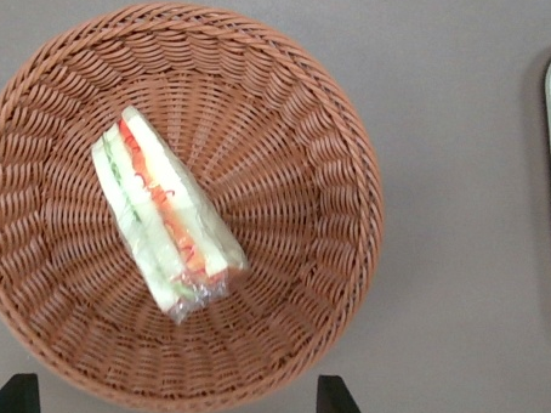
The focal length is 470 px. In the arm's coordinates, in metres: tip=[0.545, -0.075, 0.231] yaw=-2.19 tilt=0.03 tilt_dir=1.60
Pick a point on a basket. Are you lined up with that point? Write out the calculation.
Basket: pixel (271, 139)
Going straight down, the gripper lands at: (197, 292)
Gap right in the picture ≈ 0.051 m
Gap up in the picture ≈ 0.084 m
Picture right, in the arm's axes = (cos(yaw), sin(yaw)) = (cos(-2.19), sin(-2.19)) = (-0.580, -0.814)
Picture up, in the arm's axes = (-sin(yaw), cos(yaw)) = (0.814, -0.580)
Move = gap right × picture right + gap up × picture up = 0.051 × (-0.580, -0.814) + 0.084 × (0.814, -0.580) = (0.039, -0.090) m
Target = tip + move = (0.545, -0.075) + (0.039, -0.090) = (0.584, -0.165) m
Length of the move = √(0.039² + (-0.090)²) = 0.098 m
Lined up (within 0.02 m)? 0.098 ≥ 0.02, so no
